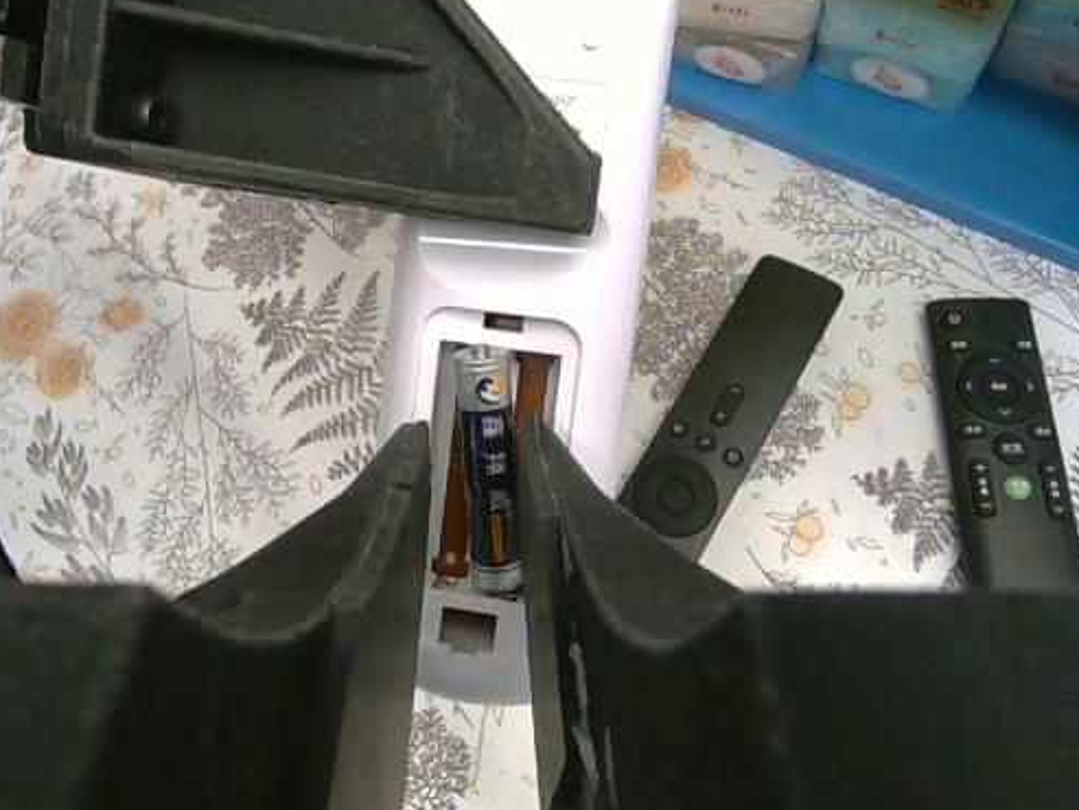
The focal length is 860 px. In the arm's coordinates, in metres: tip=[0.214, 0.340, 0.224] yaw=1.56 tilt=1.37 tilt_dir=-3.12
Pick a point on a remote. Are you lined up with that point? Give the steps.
Remote: pixel (688, 476)
Spot straight below the gripper: (474, 444)
Error right in the image ≈ 0.049 m
Error up in the image ≈ 0.056 m (as if seen from straight overhead; perspective puts the point's pixel below the landing spot)
Image right, in the arm's axes = (cos(yaw), sin(yaw)) = (cos(1.56), sin(1.56)) = (0.011, 1.000)
Image up, in the arm's axes = (-sin(yaw), cos(yaw)) = (-1.000, 0.011)
Move = error right · image right + error up · image up = 0.049 · (0.011, 1.000) + 0.056 · (-1.000, 0.011) = (-0.055, 0.050) m
New position = tip + move = (0.214, 0.340) + (-0.055, 0.050) = (0.159, 0.390) m
Length of the move = √((-0.055)² + 0.050²) = 0.074 m
Lined up (within 0.02 m)? 0.074 ≥ 0.02, so no
